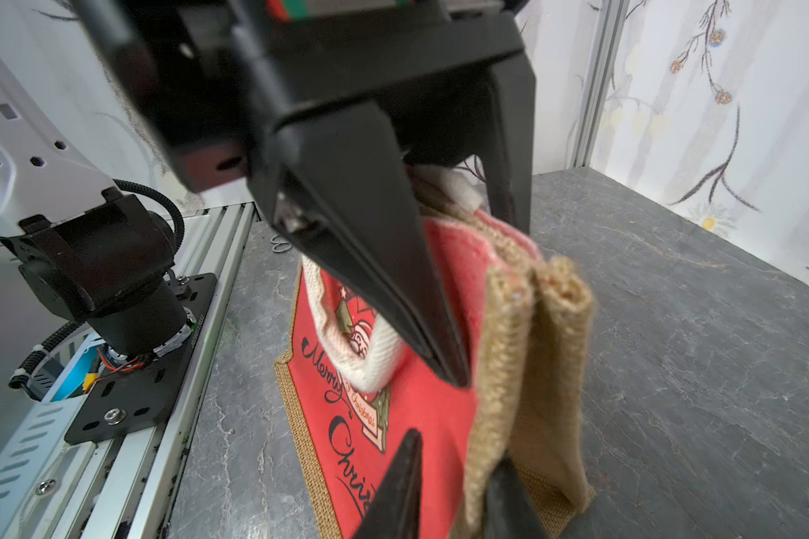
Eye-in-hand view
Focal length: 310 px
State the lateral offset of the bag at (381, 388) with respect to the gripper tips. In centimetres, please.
left by 3.0 cm
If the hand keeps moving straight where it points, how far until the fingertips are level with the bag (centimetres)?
around 4.1 cm
